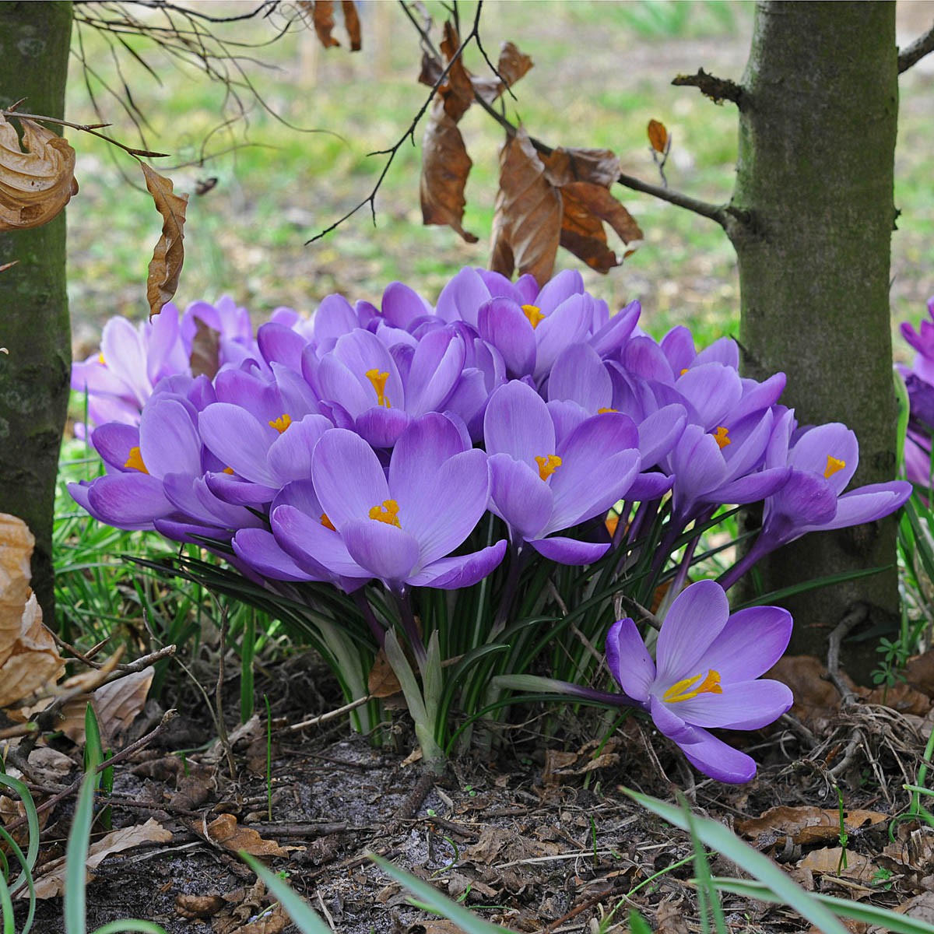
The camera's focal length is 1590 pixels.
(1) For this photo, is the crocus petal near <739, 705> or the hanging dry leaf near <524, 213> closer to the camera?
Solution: the crocus petal
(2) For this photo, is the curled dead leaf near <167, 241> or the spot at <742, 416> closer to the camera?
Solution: the curled dead leaf near <167, 241>
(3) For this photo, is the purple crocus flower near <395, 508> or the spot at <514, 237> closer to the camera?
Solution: the purple crocus flower near <395, 508>
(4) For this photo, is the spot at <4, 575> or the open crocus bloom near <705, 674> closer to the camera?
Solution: the spot at <4, 575>
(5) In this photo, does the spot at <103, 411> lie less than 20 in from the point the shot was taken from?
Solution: no
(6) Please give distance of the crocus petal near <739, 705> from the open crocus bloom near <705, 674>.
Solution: 1.5 cm
